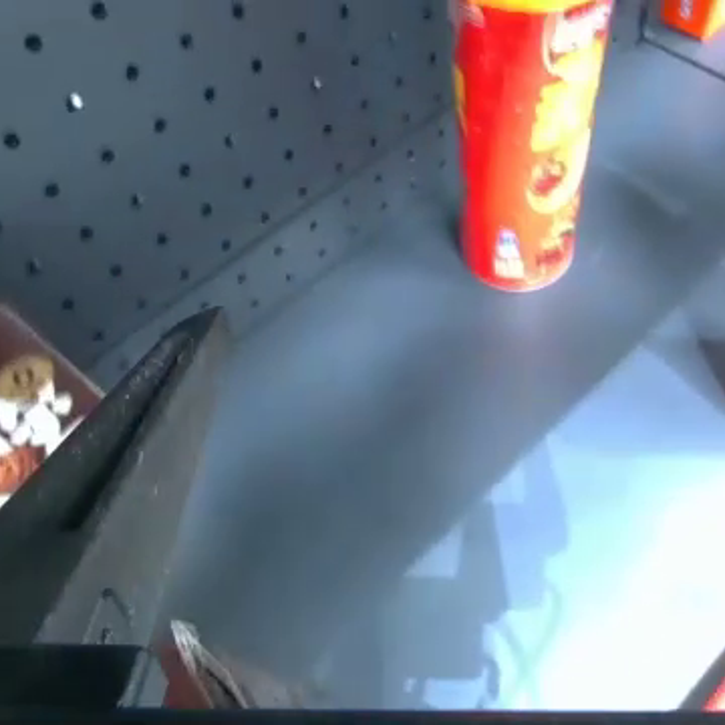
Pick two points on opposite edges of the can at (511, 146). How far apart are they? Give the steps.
True size ≈ 5.9 cm
Endpoints: (462, 146), (589, 146)
Size in pixels = 589 - 462 = 127 px
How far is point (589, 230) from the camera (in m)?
0.411
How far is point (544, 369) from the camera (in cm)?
36.4
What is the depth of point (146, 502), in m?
0.088
